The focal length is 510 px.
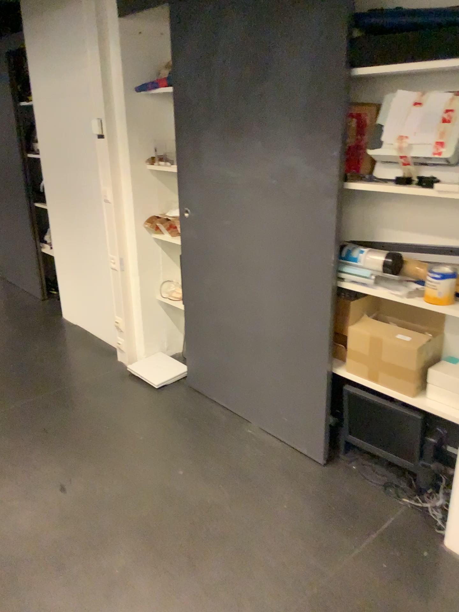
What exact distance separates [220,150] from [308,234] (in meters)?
0.63

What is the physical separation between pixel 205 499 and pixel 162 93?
2.12m

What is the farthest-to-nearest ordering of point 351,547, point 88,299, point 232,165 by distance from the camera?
point 88,299
point 232,165
point 351,547

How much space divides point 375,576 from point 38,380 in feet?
7.32

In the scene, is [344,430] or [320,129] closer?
[320,129]

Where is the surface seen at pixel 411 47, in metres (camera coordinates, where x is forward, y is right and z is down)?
(1.62, 0.58, -0.80)

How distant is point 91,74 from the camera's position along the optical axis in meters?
2.96

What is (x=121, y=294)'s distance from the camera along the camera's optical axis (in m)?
3.20

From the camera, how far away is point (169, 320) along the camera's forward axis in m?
3.40

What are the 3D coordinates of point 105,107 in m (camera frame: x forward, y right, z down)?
(2.93, -0.71, -1.11)

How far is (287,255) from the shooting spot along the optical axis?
86.0 inches

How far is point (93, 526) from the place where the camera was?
1992 mm

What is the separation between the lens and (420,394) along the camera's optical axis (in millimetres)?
1999

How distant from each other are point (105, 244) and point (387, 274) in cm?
198

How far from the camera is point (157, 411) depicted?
2.79 metres

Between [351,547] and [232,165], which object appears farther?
[232,165]

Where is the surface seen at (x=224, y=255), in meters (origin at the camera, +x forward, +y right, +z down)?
(2.50, -0.02, -0.21)

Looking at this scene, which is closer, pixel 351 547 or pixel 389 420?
pixel 351 547

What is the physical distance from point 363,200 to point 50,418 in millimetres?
1946

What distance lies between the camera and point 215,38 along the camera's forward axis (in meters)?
2.20

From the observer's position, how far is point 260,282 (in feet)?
7.70

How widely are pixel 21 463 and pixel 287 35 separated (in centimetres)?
217

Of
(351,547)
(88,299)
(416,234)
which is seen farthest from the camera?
(88,299)
